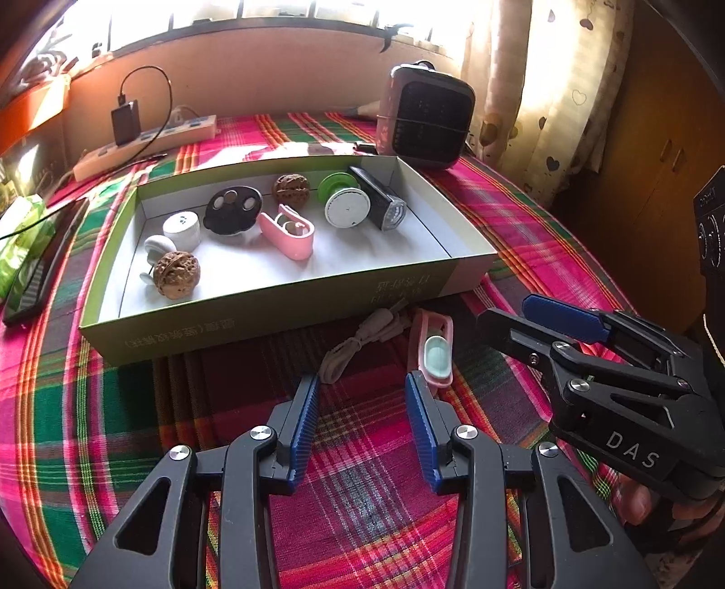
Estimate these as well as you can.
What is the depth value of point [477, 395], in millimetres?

139 mm

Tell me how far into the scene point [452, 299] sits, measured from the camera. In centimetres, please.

18.1 cm

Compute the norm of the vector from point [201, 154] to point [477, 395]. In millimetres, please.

380 mm

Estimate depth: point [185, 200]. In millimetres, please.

185 mm

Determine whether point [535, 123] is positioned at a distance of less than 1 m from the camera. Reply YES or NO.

YES

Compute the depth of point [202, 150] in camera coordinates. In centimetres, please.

28.1 cm

